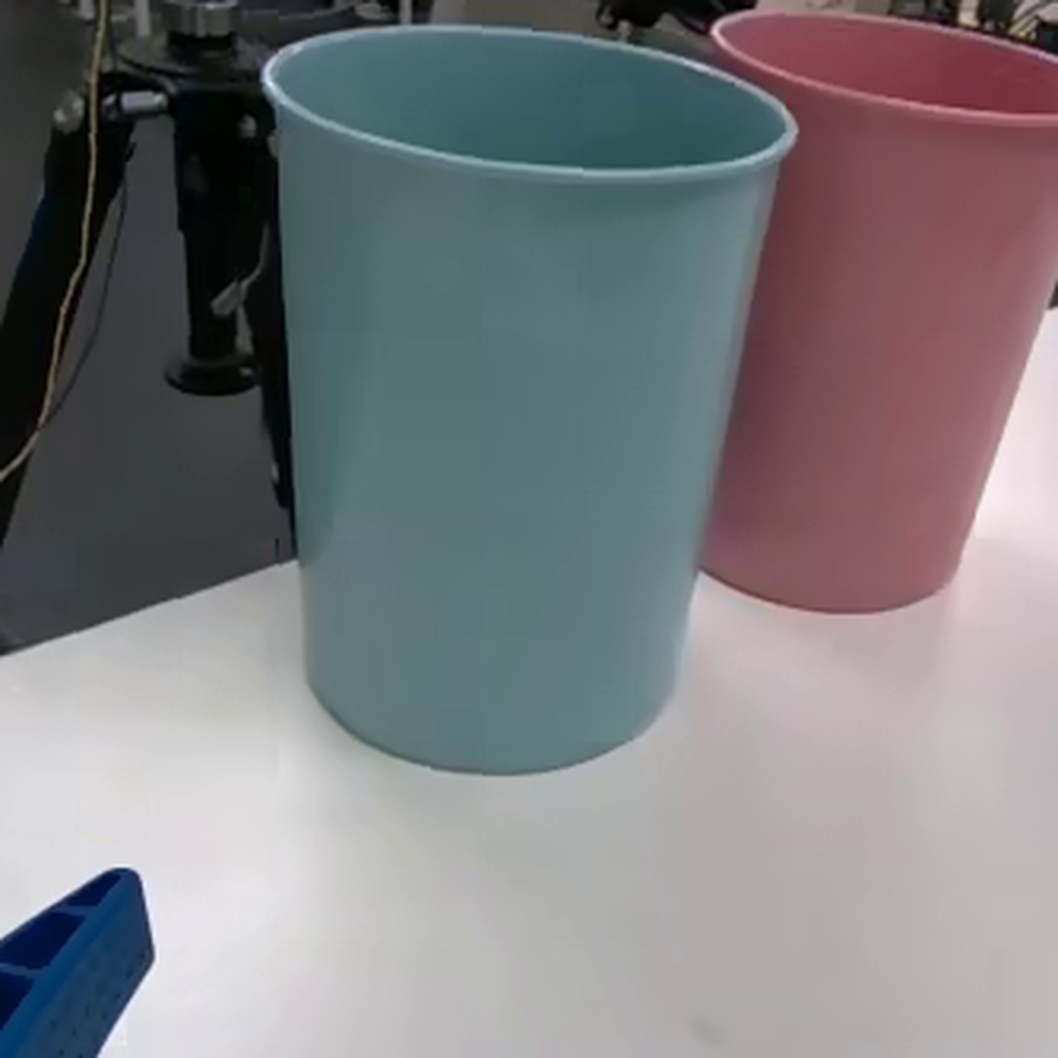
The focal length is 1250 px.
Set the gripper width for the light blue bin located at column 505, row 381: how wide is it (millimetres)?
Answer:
Roughly 145 millimetres.
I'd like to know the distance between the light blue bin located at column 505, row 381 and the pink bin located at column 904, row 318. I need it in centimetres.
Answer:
Roughly 18.5 centimetres.
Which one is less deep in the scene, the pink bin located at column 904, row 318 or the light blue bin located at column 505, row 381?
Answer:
The light blue bin.
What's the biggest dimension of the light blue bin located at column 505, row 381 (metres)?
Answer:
Roughly 0.266 metres.
